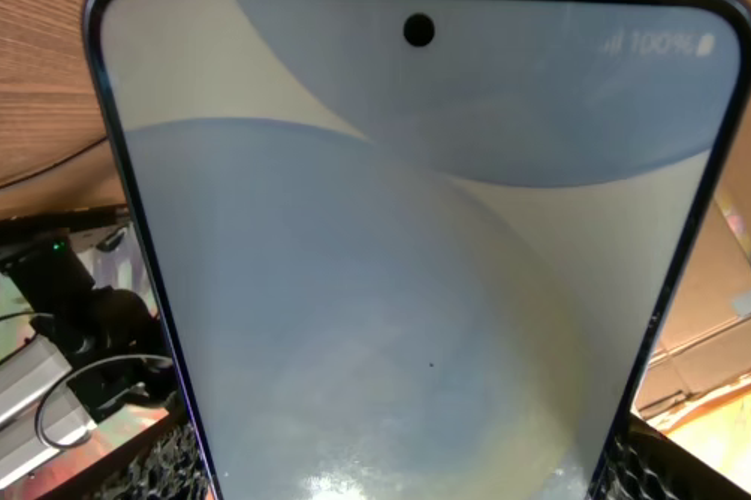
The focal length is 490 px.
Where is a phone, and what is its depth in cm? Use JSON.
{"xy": [419, 159], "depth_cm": 6.2}
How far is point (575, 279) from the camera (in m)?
0.069
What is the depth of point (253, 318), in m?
0.074
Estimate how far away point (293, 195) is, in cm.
6.5
